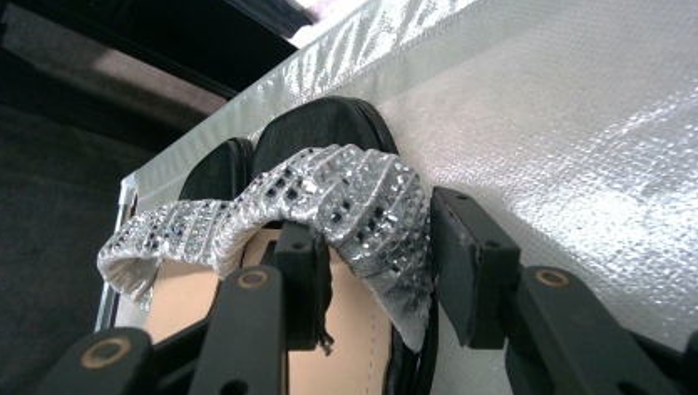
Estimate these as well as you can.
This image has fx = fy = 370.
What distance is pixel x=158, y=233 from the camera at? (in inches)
6.5 inches.
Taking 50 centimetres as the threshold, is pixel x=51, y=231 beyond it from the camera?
Yes.
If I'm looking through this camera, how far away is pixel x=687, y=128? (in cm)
7.5 centimetres.
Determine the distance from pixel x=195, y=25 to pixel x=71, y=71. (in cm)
42.3 centimetres.
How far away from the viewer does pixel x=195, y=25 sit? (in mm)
1176 millimetres.
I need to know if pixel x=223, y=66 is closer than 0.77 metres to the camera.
No.
